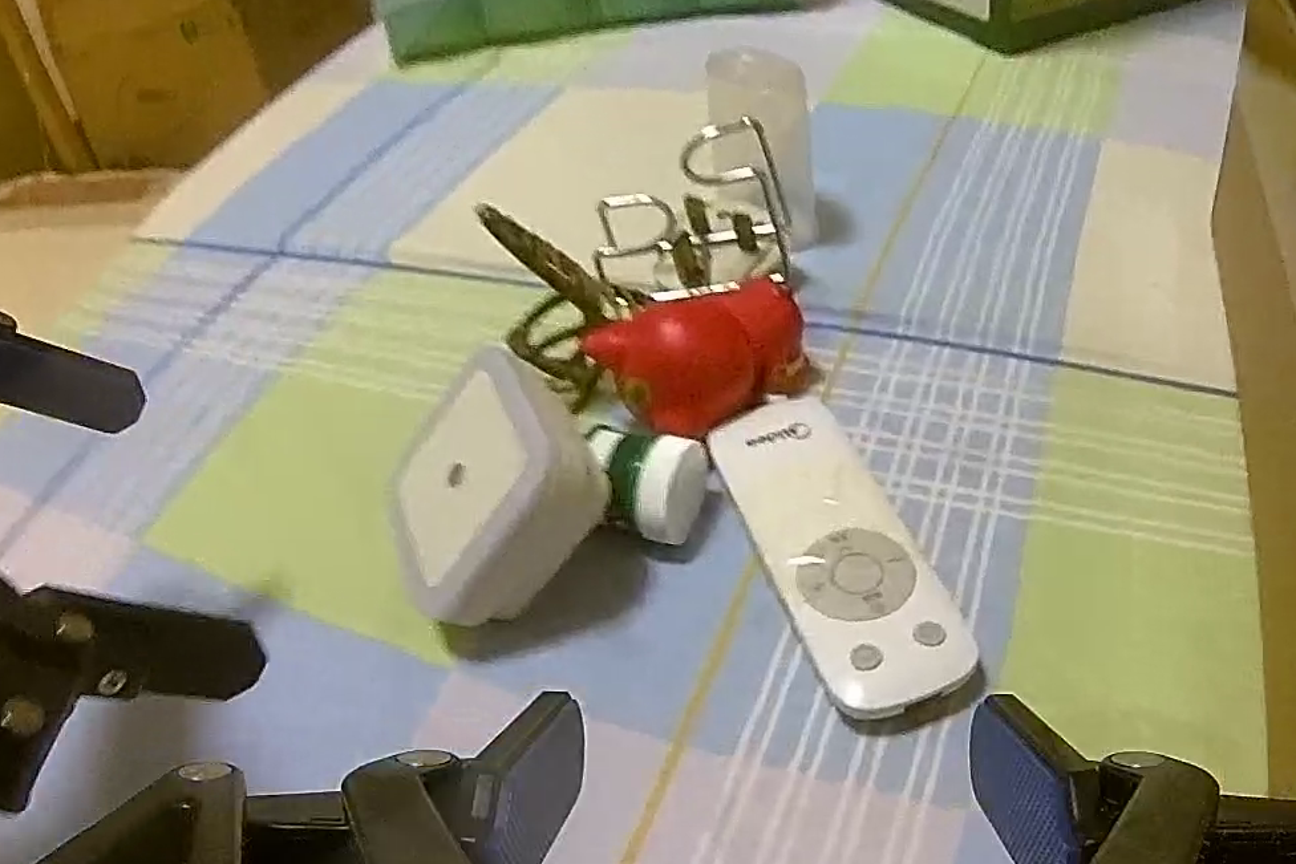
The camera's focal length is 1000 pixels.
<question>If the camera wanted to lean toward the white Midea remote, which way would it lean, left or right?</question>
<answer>Right.</answer>
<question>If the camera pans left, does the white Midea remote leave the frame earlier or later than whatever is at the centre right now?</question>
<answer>Earlier.</answer>
